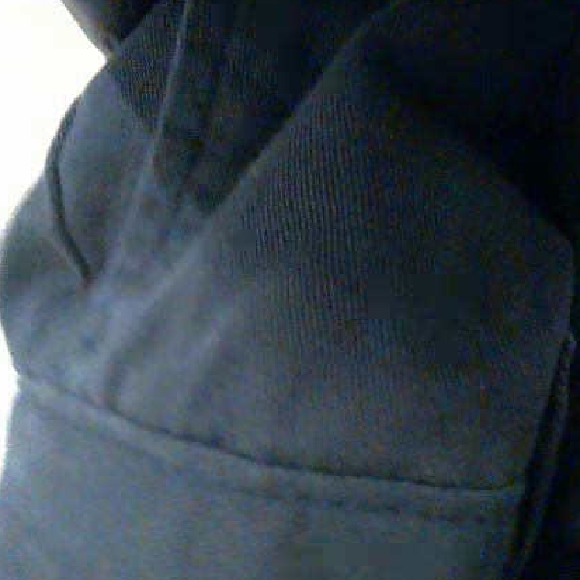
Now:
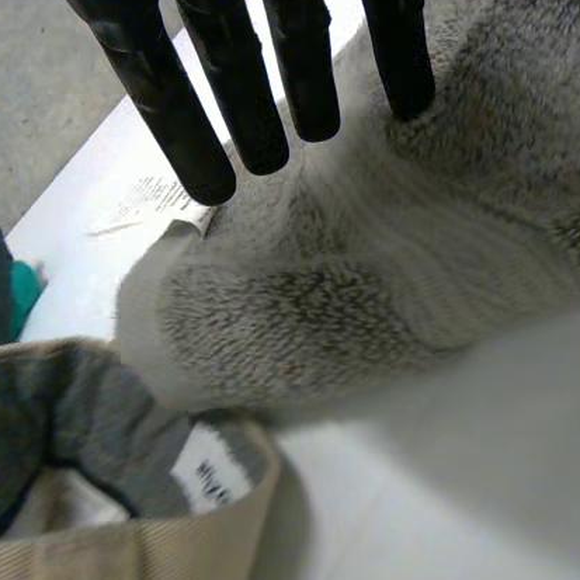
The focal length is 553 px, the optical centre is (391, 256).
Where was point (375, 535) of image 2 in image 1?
out of view
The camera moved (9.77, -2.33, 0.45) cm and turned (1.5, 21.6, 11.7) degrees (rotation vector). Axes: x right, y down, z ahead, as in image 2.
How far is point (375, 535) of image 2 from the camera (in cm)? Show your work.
Same point in image 1: out of view, so can't triangulate
Depth by eye ≈ 11.1 cm
